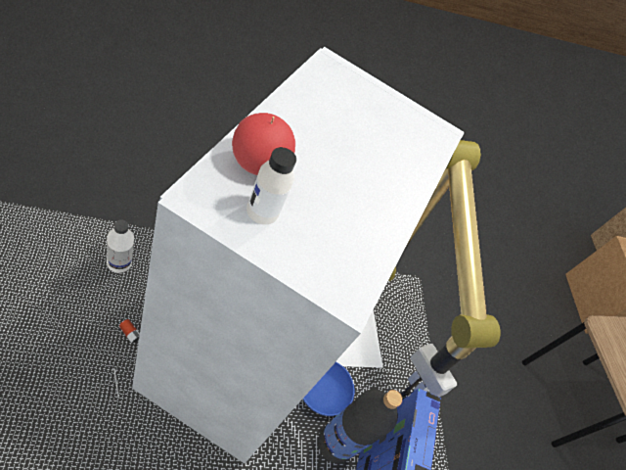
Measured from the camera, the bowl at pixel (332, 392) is 1268 mm away.
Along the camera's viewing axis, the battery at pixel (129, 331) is 1176 mm out.
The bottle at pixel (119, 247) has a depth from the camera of 1192 mm.
